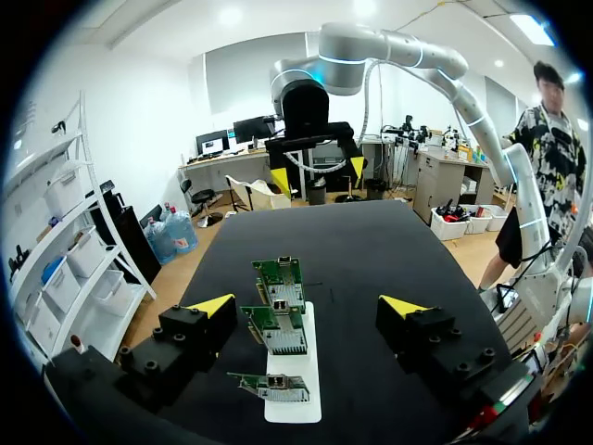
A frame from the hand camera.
- closest between point (257, 84) and point (139, 211): Point (139, 211)
- point (196, 322) depth: 0.06 metres
- point (327, 344) depth estimate: 0.28 metres
- point (354, 102) distance from lens: 2.38 metres
- sensor-to-point (224, 169) distance: 2.95 metres
- lens-to-point (233, 111) distance: 2.55 metres
- distance point (354, 102) to point (139, 211): 3.16 metres
